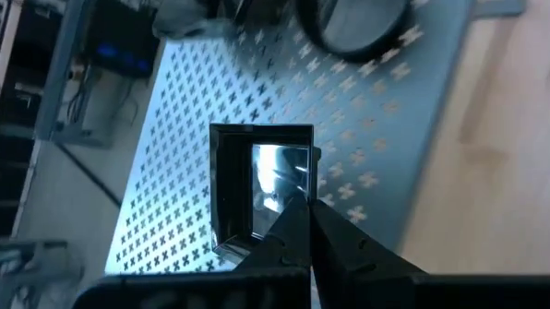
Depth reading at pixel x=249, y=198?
Around 13.2 centimetres.
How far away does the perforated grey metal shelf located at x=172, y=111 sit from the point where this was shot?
I'd estimate 23.5 centimetres.
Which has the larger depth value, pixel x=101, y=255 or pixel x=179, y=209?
My answer is pixel x=101, y=255.
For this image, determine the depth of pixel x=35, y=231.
Depth: 309.6 centimetres.
